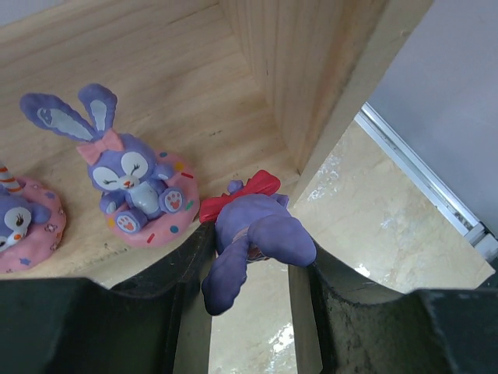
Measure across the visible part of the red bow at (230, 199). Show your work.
Actual span: about 4.4 cm
Edge pixels: (199, 215), (275, 177)
Apparent span = sqrt((275 - 199)^2 + (215 - 177)^2) = 85 px
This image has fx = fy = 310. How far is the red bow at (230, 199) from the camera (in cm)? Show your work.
Distance from the camera = focal length * actual span / apparent span = 310 * 4.4 / 85 = 16.0 cm
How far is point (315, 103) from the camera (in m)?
0.12
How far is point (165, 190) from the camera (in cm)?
17.5
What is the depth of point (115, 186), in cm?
16.9
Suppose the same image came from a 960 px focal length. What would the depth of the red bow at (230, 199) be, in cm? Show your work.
Distance from the camera = focal length * actual span / apparent span = 960 * 4.4 / 85 = 49.7 cm
